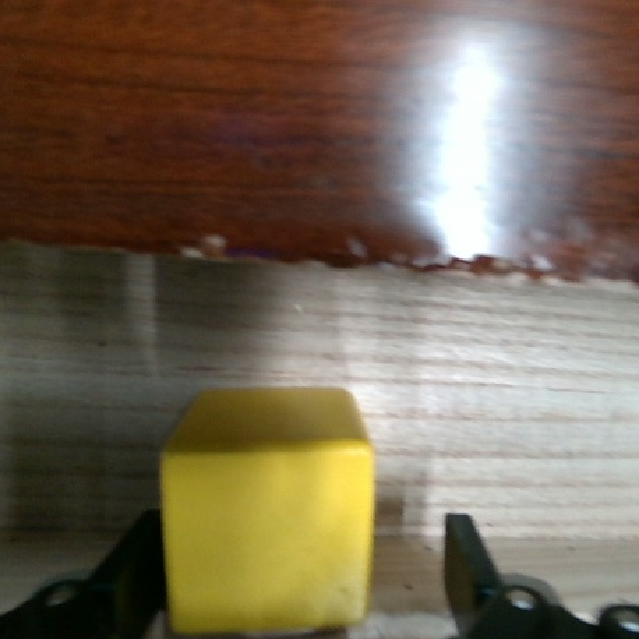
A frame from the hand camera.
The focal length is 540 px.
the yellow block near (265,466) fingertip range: 5 centimeters
